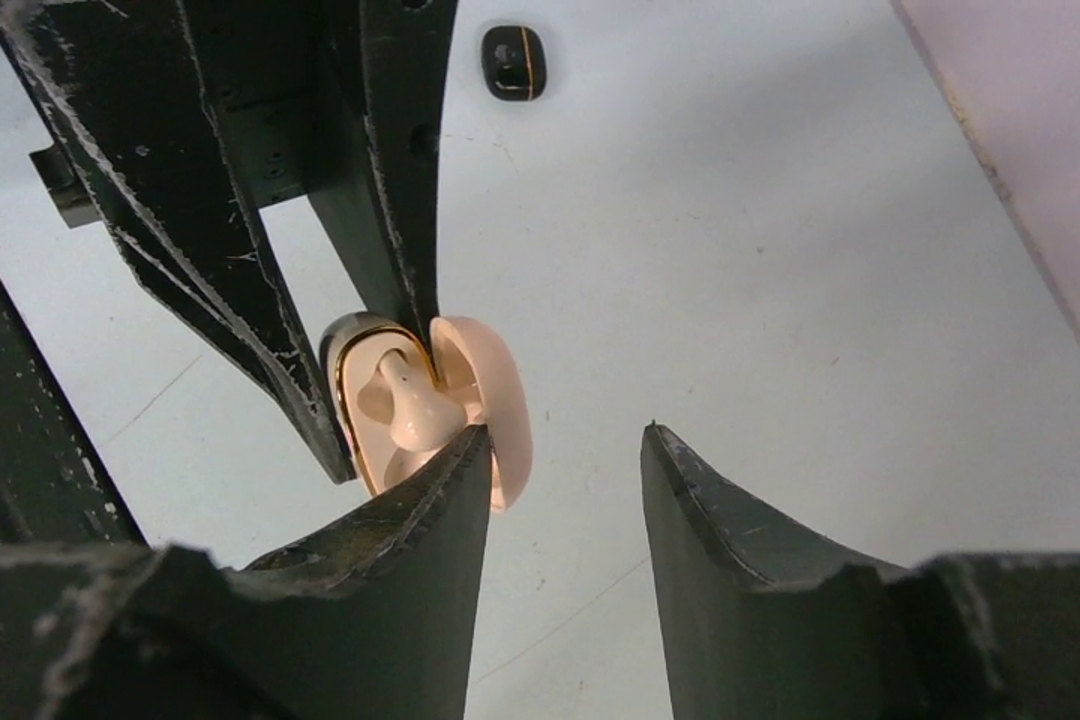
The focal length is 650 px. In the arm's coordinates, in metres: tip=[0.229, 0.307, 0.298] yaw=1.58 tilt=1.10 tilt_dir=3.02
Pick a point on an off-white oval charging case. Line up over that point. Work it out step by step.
Off-white oval charging case: pixel (410, 396)
Spot straight below the gripper: (456, 471)
Offset right in the image ~ -0.035 m
Offset up in the image ~ 0.008 m
Image right, in the arm's axes = (cos(yaw), sin(yaw)) = (cos(1.58), sin(1.58)) = (-0.009, 1.000)
Image up, in the arm's axes = (-sin(yaw), cos(yaw)) = (-1.000, -0.009)
Move = offset right * image right + offset up * image up = -0.035 * (-0.009, 1.000) + 0.008 * (-1.000, -0.009) = (-0.008, -0.035) m
New position = tip + move = (0.229, 0.307) + (-0.008, -0.035) = (0.221, 0.272) m
Length of the move = sqrt((-0.008)**2 + (-0.035)**2) = 0.036 m
Lined up to begin with (within 0.02 m)? 0.036 >= 0.02, so no
